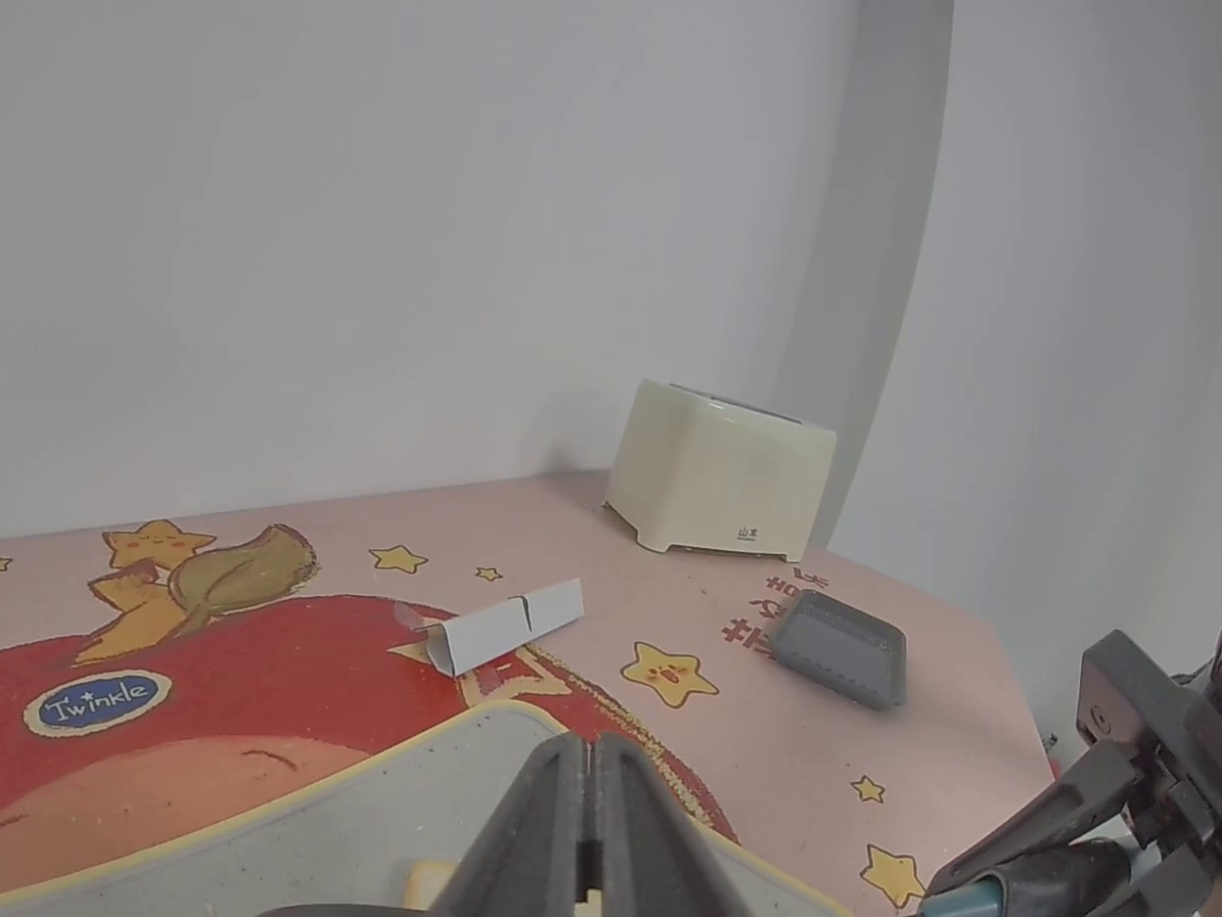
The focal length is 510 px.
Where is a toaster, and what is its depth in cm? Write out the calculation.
Pixel: (720, 467)
Edges: (698, 549), (738, 405)
Span in pixels = sqrt((738 - 698)^2 + (549 - 405)^2) = 149 px
Actual span ≈ 15.0 cm
Depth = focal length * actual span / span in pixels = 510 * 15.0 / 149 = 51.3 cm
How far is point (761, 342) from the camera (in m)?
1.010
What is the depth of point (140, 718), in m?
0.156
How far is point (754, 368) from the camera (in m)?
1.039
